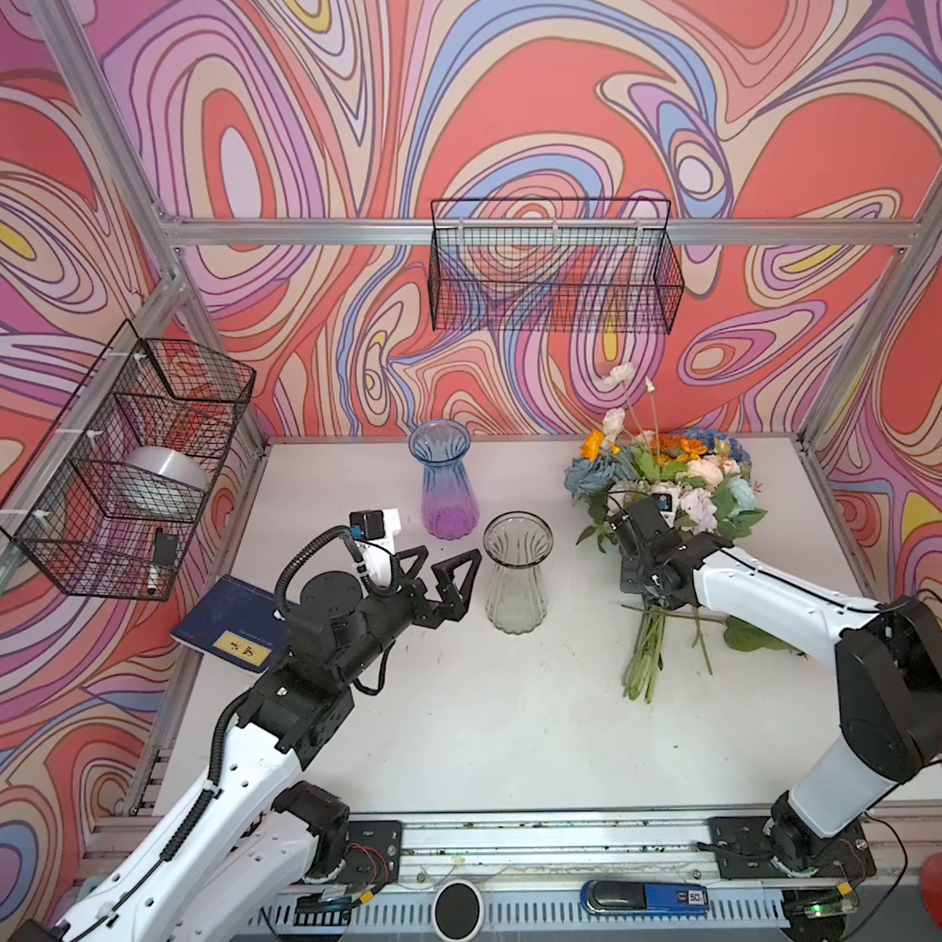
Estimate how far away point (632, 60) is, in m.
0.790
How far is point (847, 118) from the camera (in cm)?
83.5
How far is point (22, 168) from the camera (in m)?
0.677
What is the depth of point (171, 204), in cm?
89.6
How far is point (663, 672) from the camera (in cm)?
91.0
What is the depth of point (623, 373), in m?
1.032
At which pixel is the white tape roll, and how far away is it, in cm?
(165, 482), 71.2 cm
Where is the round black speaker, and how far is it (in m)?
(457, 907), 0.663 m
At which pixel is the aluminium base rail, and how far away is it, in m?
(534, 873), 0.735 m
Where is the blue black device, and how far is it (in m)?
(607, 898), 0.665 m
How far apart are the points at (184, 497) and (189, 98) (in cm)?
55.4
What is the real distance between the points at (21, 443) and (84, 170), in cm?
39.6
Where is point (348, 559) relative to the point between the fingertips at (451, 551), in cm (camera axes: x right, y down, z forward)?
-9.8, -0.3, -11.4
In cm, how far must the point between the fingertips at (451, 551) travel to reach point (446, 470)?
23.6
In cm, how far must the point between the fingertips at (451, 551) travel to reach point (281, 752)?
29.8
